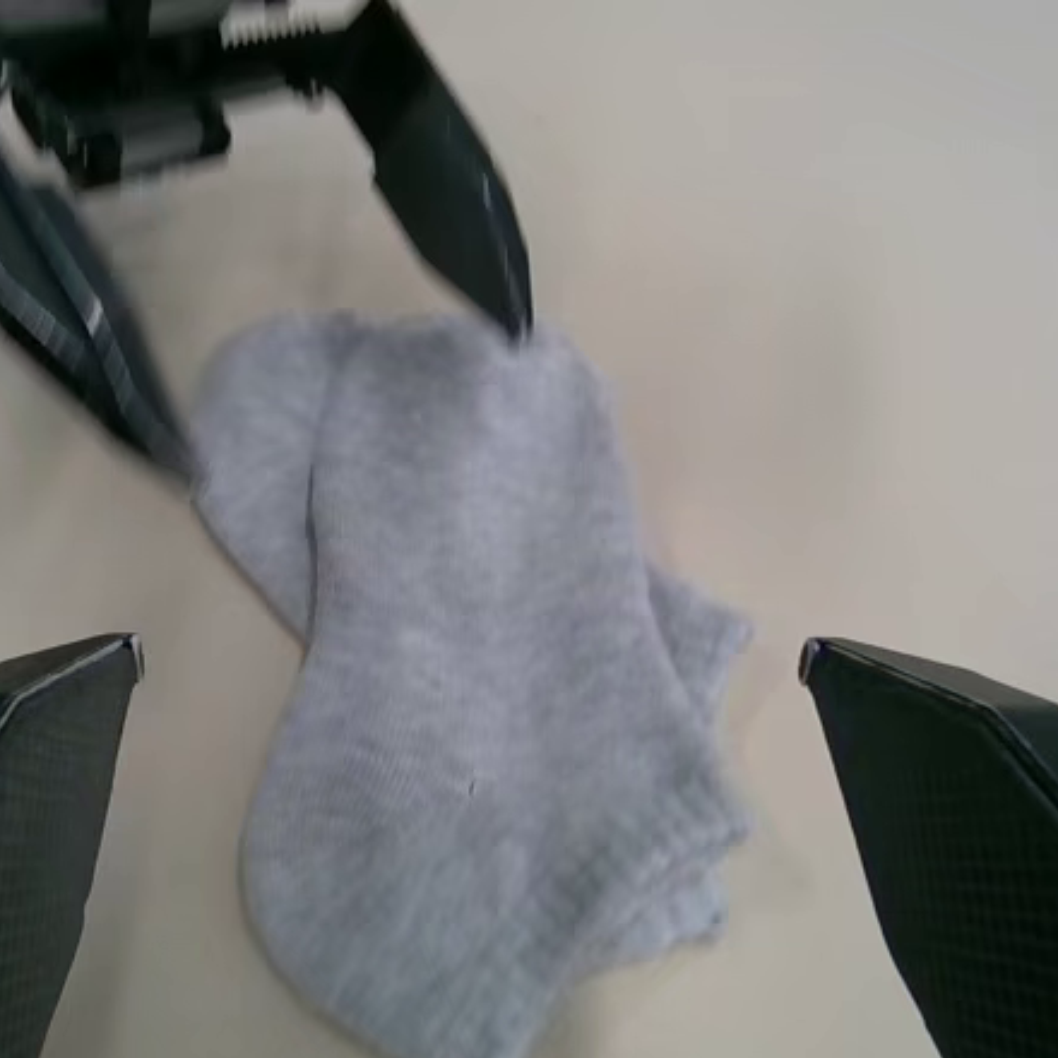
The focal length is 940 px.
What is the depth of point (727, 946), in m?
0.160
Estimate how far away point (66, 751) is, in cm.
8.3
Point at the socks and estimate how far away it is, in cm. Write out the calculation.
Pixel: (472, 768)
Edges: (279, 722), (728, 669)
Span in pixels = √((728 - 279)² + (722 - 669)²) = 452 px
True span ≈ 9.3 cm
Distance from the camera = focal length · true span / span in pixels = 940 · 9.3 / 452 = 19.3 cm
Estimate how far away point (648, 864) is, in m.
0.170
